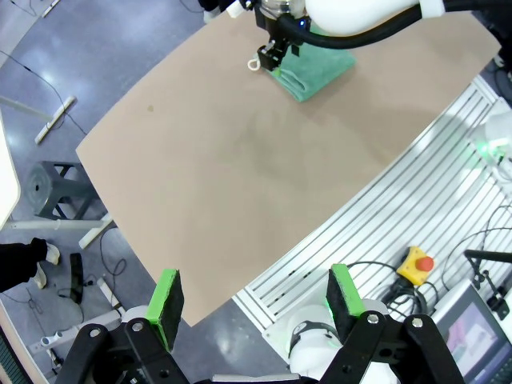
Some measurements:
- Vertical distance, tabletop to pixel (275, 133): 0.0 centimeters
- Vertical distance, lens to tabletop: 62.8 centimeters
